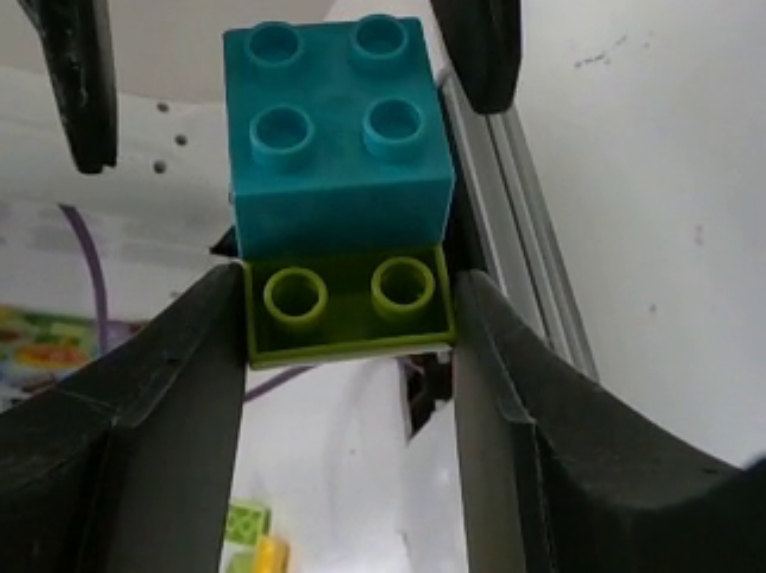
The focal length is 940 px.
> In this photo, which way must the long lime green brick at [379, 303] travel vertically to reach the cyan brick at [336, 127]: up or down?
Up.
> Is the cyan brick at [336, 127] too wide for the fingers, given they open to 2.3 inches?
No.
